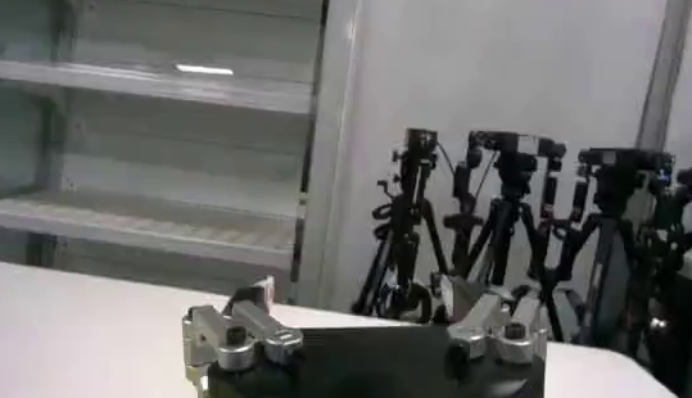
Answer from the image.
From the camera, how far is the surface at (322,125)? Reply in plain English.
Looking through the camera, the surface at (322,125) is about 87.2 cm away.
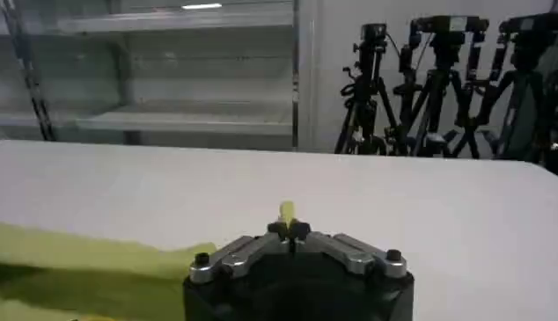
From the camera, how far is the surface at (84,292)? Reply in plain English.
Looking through the camera, the surface at (84,292) is about 26.2 cm away.
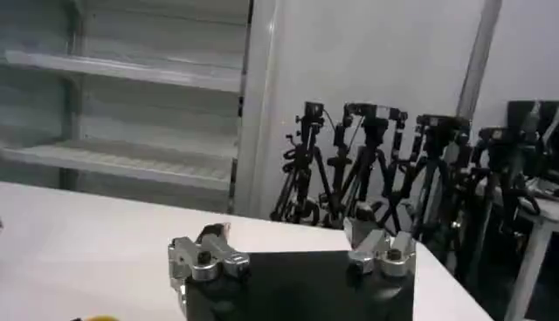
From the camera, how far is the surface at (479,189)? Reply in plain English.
Looking through the camera, the surface at (479,189) is about 124.1 cm away.
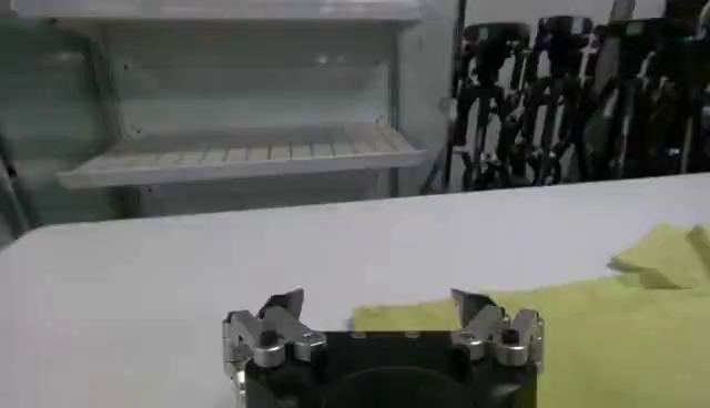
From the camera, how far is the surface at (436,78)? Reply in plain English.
Looking through the camera, the surface at (436,78) is about 90.1 cm away.
